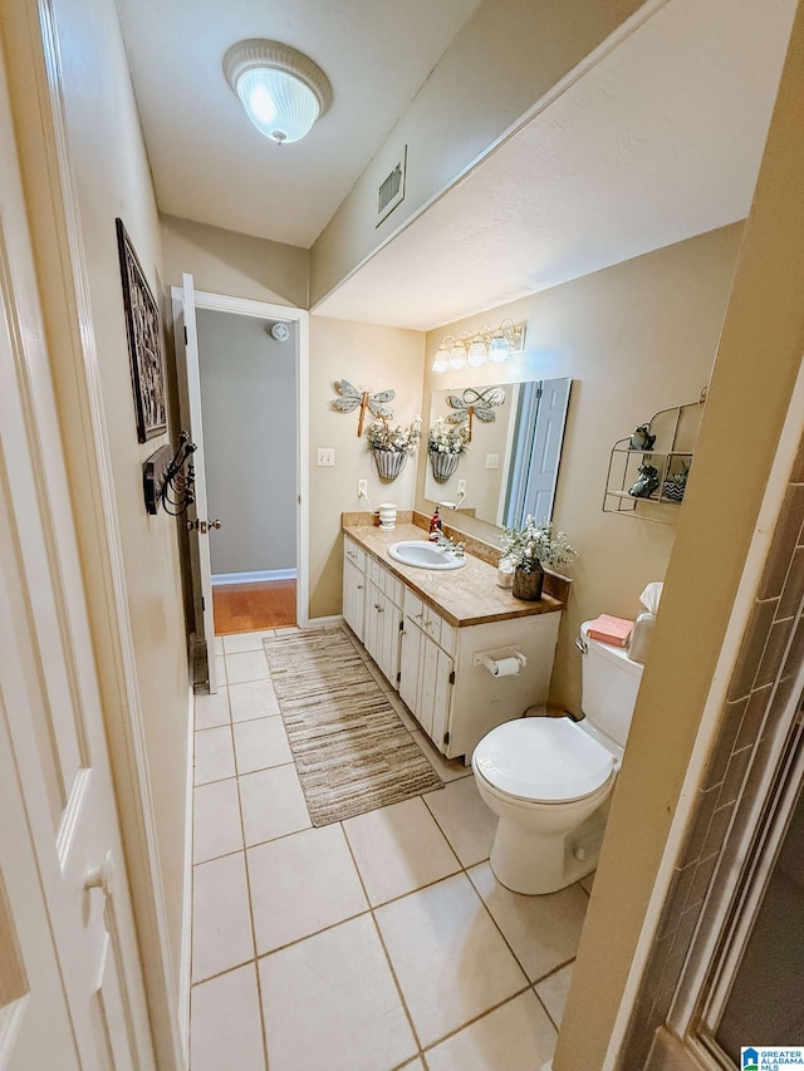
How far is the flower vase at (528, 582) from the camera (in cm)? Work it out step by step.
Edges: (530, 564), (530, 602)
True size ≈ 17.1 cm
Size in pixels = 602 - 564 = 38 px
Focal length ≈ 420 px
Distance from the camera = focal length × true size / size in pixels = 420 × 17.1 / 38 = 189.0 cm
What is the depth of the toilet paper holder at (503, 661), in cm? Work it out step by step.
Edges: (474, 665), (526, 657)
True size ≈ 21.9 cm
Size in pixels = √((526 - 474)² + (665 - 657)²) = 53 px
Distance from the camera = focal length × true size / size in pixels = 420 × 21.9 / 53 = 173.5 cm
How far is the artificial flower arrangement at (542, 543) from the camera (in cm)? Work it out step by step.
Edges: (502, 550), (574, 550)
True size ≈ 31.8 cm
Size in pixels = 574 - 502 = 72 px
Distance from the camera = focal length × true size / size in pixels = 420 × 31.8 / 72 = 185.5 cm
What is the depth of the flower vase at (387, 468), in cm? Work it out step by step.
Edges: (371, 457), (407, 457)
True size ≈ 24.6 cm
Size in pixels = 407 - 371 = 36 px
Distance from the camera = focal length × true size / size in pixels = 420 × 24.6 / 36 = 287.0 cm
